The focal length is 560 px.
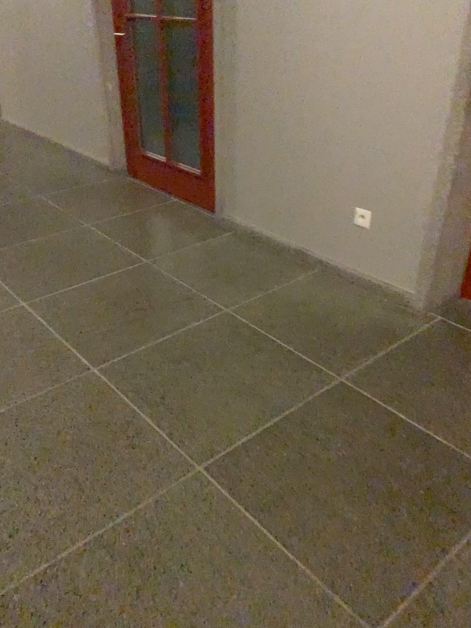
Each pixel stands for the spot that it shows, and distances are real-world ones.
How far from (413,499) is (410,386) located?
548mm

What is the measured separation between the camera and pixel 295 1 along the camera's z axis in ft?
8.19

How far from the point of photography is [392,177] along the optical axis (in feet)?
8.01

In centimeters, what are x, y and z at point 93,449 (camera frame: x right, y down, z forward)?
(-47, 45, 183)

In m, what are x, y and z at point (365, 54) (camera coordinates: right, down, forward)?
(0.55, -1.10, 2.32)

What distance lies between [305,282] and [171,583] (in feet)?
5.62

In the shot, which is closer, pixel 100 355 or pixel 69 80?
pixel 100 355

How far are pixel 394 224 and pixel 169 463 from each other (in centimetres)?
148

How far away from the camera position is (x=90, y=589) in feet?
4.67

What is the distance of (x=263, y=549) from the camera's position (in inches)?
60.1

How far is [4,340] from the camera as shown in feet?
7.80

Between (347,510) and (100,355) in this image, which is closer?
(347,510)

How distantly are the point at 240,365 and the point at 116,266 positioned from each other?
1106mm

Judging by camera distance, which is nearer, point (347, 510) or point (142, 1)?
point (347, 510)

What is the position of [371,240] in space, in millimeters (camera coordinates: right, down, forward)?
(648, -353, 2656)

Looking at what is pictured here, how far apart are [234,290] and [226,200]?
2.71 ft

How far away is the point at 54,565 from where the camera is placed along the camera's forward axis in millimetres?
1478

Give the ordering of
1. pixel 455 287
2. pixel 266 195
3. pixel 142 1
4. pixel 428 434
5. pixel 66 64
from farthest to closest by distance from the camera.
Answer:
pixel 66 64 → pixel 142 1 → pixel 266 195 → pixel 455 287 → pixel 428 434

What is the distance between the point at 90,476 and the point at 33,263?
1.62 metres

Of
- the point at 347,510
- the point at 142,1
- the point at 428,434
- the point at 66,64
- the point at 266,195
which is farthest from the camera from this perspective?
the point at 66,64

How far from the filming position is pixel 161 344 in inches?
92.7

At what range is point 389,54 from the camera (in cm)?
224

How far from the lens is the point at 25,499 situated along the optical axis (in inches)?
65.2
